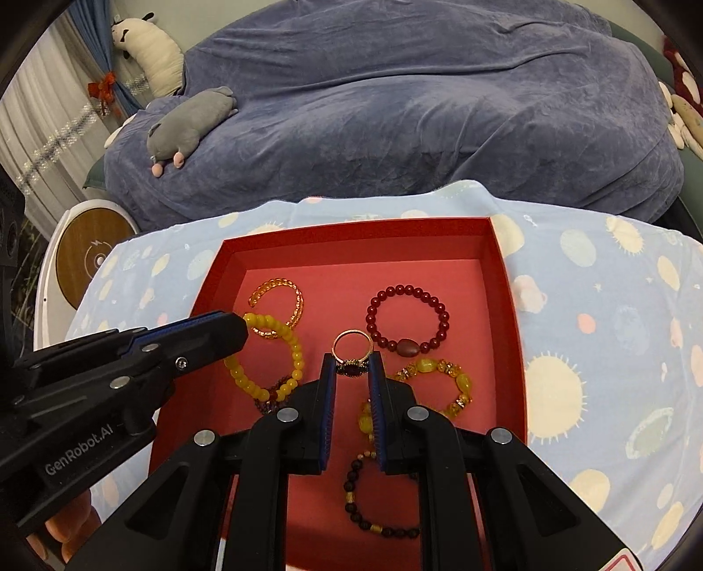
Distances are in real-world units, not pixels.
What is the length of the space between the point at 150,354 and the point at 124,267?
489 mm

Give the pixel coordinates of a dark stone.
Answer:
(352,349)

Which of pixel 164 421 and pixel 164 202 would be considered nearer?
pixel 164 421

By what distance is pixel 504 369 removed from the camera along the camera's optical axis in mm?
152

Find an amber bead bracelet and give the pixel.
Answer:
(440, 387)

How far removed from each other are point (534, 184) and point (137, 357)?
0.817 meters

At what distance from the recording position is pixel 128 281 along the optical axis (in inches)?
13.91

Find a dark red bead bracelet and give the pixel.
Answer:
[409,319]

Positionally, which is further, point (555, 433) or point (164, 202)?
point (164, 202)

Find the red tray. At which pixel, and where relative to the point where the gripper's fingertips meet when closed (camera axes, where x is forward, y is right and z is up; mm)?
(505, 281), offset (25, 96, 45)

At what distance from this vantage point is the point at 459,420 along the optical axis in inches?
6.26

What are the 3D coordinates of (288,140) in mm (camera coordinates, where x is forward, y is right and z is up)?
(642, -176, 421)

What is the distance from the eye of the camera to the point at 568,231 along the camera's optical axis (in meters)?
0.216

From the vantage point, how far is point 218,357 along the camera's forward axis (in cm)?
10.5

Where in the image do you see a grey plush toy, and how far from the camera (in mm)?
(189, 128), 708 mm

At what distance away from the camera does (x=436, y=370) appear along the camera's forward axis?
0.599 feet

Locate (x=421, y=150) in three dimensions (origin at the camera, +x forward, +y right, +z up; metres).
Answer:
(0.587, 0.167, 0.355)

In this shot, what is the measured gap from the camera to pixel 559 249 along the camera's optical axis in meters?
0.209

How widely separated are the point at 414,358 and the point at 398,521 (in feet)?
0.389

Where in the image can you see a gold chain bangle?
(279, 288)

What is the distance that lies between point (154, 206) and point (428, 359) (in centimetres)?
115.4

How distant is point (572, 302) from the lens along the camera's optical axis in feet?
0.588
